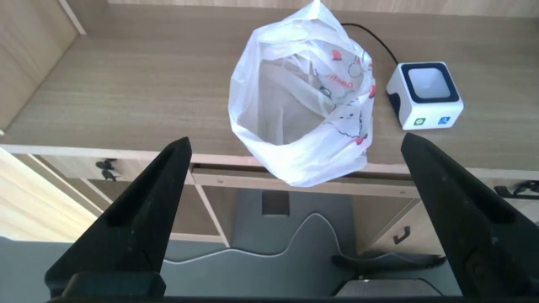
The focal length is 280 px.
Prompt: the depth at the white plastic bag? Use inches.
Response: 21.1 inches

